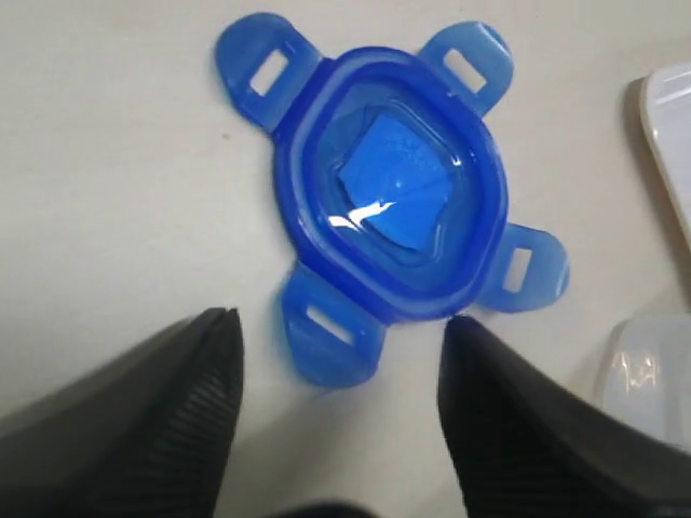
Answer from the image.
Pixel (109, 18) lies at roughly 13.2 cm from the camera.
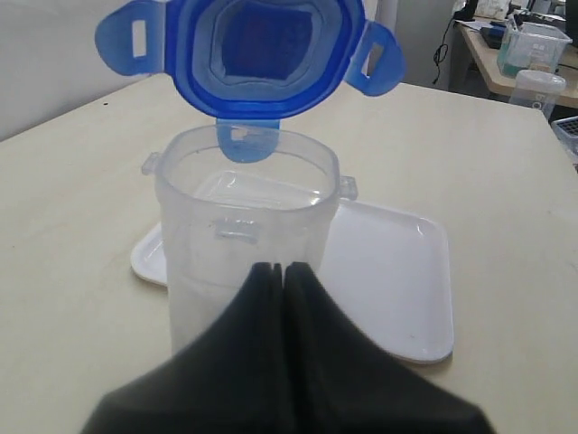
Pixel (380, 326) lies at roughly 33.8 cm from the camera.
